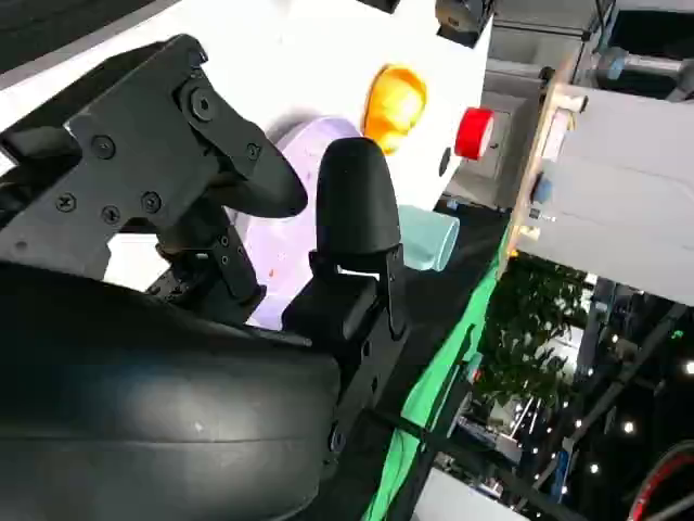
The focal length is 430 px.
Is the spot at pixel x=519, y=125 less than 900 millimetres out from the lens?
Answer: nope
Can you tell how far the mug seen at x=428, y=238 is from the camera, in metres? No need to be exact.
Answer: approx. 0.59 metres
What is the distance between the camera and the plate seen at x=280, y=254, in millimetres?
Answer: approx. 377 millimetres
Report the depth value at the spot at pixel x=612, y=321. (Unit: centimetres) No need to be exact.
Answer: approx. 442 centimetres
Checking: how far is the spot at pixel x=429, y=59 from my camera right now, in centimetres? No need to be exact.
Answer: approx. 56 centimetres
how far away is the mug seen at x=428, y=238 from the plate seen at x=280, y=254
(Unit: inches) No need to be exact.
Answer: approx. 11 inches
